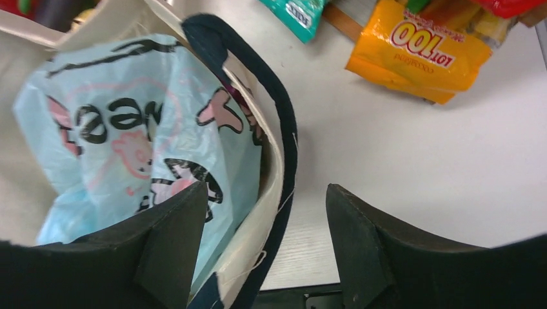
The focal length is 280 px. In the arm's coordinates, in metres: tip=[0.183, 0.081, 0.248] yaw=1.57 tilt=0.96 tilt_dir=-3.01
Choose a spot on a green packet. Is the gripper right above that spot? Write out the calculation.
Green packet: pixel (304, 14)
Spot straight below the gripper: (276, 185)
Offset right in the picture: about 0.011 m
Offset up in the picture: about 0.210 m
Picture right, in the arm's axes = (cos(yaw), sin(yaw)) = (cos(1.57), sin(1.57)) = (0.001, 1.000)
Picture up, in the arm's axes = (-sin(yaw), cos(yaw)) = (-1.000, 0.001)
Move = offset right * picture right + offset up * picture up = 0.011 * (0.001, 1.000) + 0.210 * (-1.000, 0.001) = (-0.210, 0.011) m
New position = tip + move = (0.183, 0.081) + (-0.210, 0.011) = (-0.027, 0.092) m
Length of the move = sqrt((-0.210)^2 + 0.011^2) = 0.210 m
Lined up (within 0.02 m)? 0.210 >= 0.02, so no
